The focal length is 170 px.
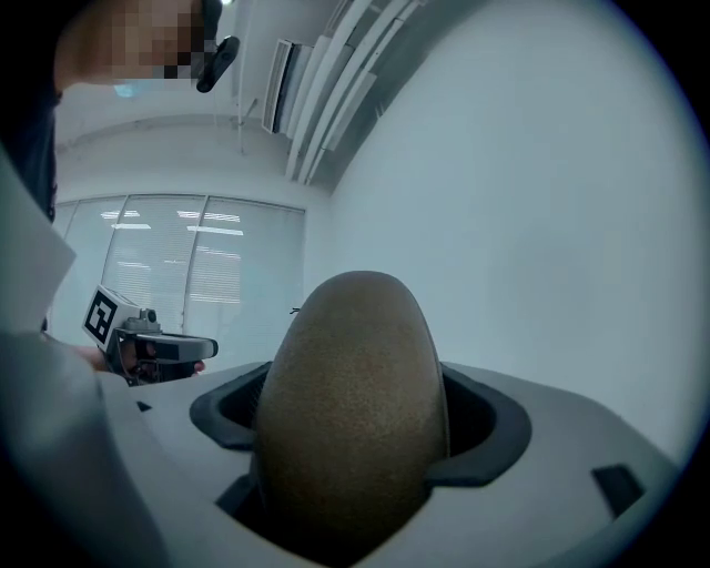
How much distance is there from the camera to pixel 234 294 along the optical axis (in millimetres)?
1367

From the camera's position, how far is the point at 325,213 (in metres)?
1.902

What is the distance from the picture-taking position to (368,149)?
1.162 metres

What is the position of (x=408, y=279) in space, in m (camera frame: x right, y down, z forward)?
(0.241, -0.013, 0.734)

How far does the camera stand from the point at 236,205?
1.485 m

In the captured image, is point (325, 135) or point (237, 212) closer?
point (325, 135)

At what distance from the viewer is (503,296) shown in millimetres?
383

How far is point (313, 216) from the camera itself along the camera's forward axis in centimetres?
183.7

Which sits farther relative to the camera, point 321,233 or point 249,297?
point 321,233

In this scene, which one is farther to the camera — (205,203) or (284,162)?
(284,162)

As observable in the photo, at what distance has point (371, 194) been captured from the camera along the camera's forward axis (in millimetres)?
1093

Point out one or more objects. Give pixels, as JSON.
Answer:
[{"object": "case", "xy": [353, 398]}]

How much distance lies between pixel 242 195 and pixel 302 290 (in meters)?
1.243

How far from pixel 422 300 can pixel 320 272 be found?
1274 millimetres

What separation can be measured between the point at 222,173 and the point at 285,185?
783 mm

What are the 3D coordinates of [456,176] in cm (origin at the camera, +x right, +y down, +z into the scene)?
(38.4, -39.9, 51.9)

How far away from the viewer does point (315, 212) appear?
6.095 ft

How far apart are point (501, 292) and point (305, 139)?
1955 millimetres
